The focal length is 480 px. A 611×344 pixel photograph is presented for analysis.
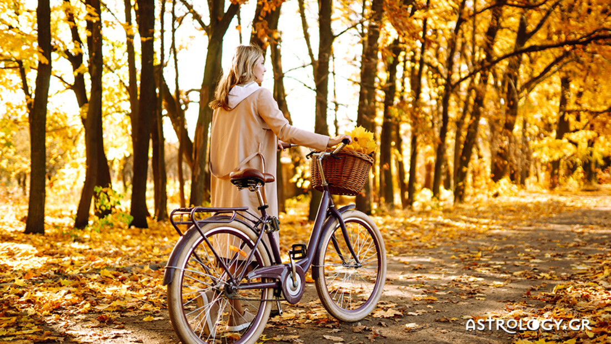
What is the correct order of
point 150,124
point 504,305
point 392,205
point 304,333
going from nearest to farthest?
point 304,333, point 504,305, point 150,124, point 392,205

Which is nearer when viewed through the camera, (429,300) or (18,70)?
(429,300)

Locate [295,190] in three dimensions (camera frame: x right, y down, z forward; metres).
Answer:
(-0.62, 1.11, 29.25)

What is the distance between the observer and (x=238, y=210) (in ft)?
10.2

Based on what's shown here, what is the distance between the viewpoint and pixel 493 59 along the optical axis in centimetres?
1733

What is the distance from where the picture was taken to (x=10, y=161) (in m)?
47.2

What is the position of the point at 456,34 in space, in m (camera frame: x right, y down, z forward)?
(4.47, -4.07, 14.23)

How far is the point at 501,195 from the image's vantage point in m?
20.2

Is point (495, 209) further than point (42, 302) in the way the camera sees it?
Yes

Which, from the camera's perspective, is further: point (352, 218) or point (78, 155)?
point (78, 155)

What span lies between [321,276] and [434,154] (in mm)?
21488

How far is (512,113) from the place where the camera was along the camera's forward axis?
64.7ft

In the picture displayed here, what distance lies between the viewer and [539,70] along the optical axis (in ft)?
72.3

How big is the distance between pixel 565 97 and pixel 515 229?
59.7ft

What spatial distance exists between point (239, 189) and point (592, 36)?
40.2 ft

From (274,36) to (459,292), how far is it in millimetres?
6589

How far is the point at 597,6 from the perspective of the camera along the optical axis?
1451 cm

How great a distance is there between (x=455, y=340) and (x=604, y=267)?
324 centimetres

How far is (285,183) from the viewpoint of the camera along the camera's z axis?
3030cm

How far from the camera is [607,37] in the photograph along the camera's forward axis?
11773mm

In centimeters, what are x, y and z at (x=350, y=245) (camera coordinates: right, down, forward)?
(37, 61, 401)

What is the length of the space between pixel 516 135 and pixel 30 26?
79.7 ft

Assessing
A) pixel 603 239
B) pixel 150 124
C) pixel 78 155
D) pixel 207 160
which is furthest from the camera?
pixel 78 155
